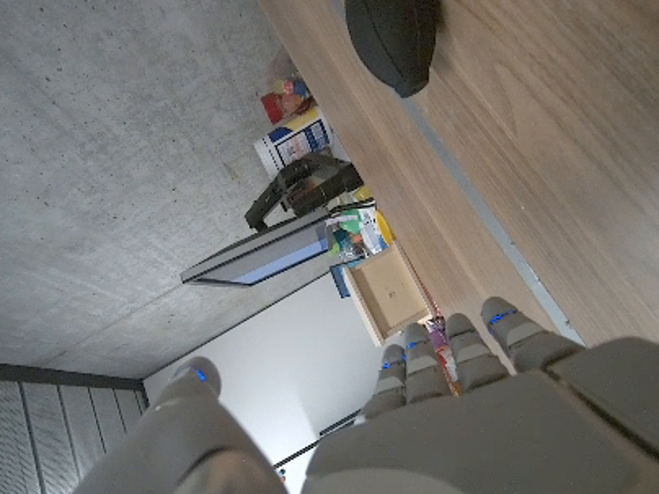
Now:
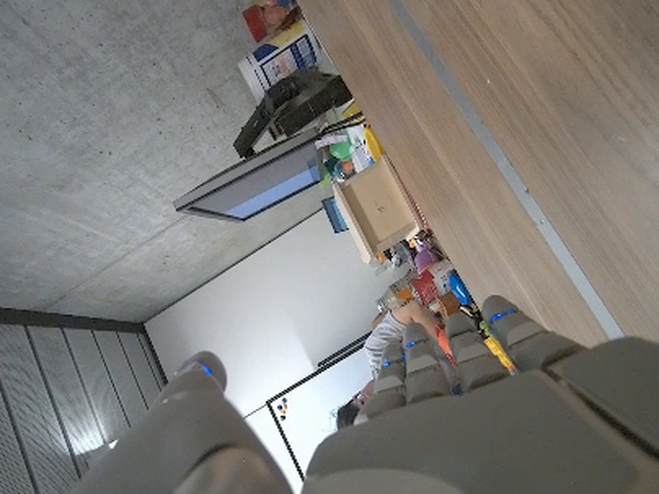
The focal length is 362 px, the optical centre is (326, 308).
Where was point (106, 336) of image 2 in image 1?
[102, 393]
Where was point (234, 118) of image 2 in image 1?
[247, 188]
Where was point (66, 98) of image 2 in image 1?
[85, 169]
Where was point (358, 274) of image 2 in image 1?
[363, 339]
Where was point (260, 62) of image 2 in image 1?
[274, 143]
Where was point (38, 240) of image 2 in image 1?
[43, 298]
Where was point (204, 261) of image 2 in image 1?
[209, 320]
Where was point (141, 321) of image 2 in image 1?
[140, 379]
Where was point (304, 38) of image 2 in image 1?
[317, 122]
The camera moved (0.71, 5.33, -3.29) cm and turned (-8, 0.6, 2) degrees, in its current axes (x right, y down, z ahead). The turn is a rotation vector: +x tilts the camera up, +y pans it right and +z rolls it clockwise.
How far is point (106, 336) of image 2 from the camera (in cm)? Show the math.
Match in image 1: (102, 393)
Lens distortion: small, but non-square pixels can throw off triangulation
Depth ≈ 219.1 cm
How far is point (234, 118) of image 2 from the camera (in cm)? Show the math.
Match in image 1: (247, 188)
Lens distortion: small, but non-square pixels can throw off triangulation
Depth ≈ 138.4 cm
